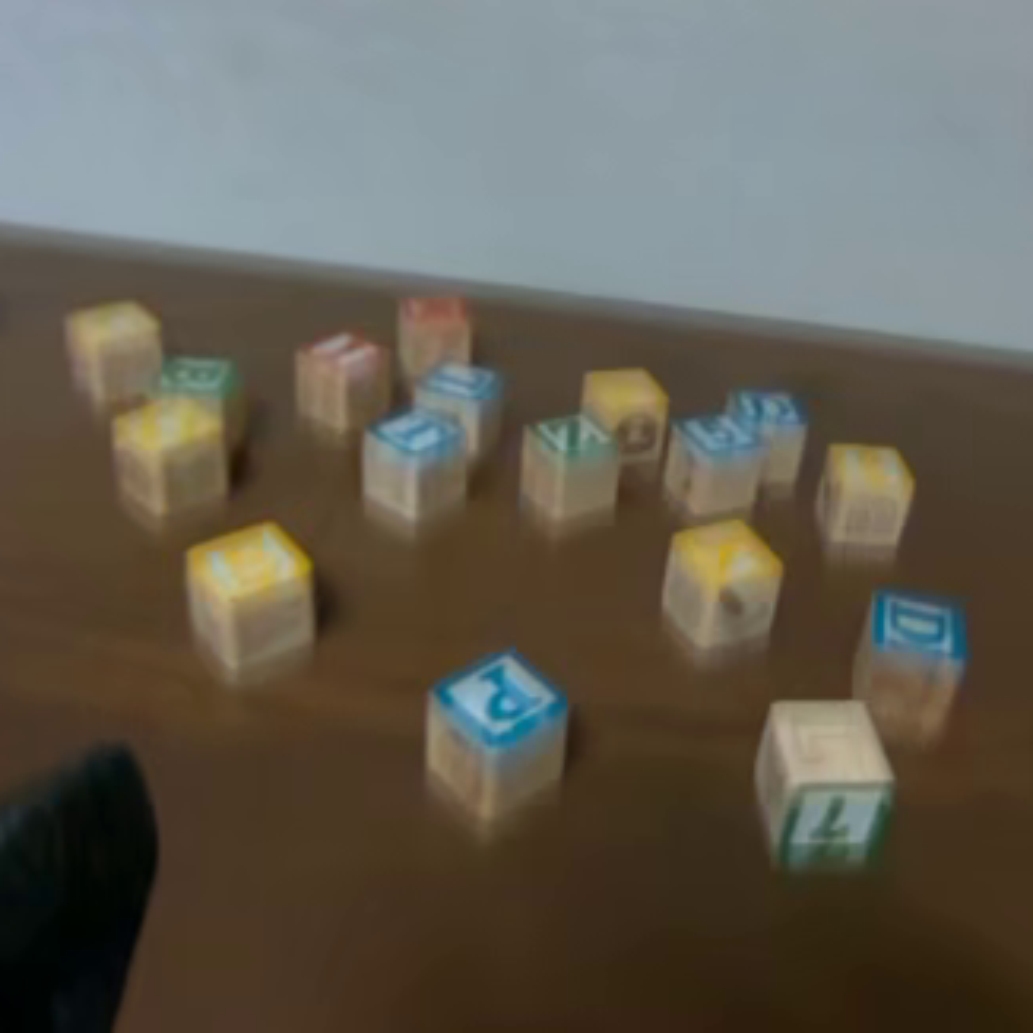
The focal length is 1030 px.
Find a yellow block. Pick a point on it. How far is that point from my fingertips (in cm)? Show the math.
Where the fingertips would meet: at (655, 836), depth ≈ 9.5 cm
Yellow block: at (720, 546), depth ≈ 36.6 cm
Ahead = object depth − fingertip depth = 36.6 − 9.5 = 27.1 cm
Right of the fingertips ≈ 2.2 cm
Down from the fingertips ≈ -0.4 cm
Distance = √(ahead² + right² + down²) = √(27.1² + 2.2² + (-0.4)²) = 27.2 cm
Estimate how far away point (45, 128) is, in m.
0.56
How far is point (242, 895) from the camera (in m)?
0.26
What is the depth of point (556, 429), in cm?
41.9
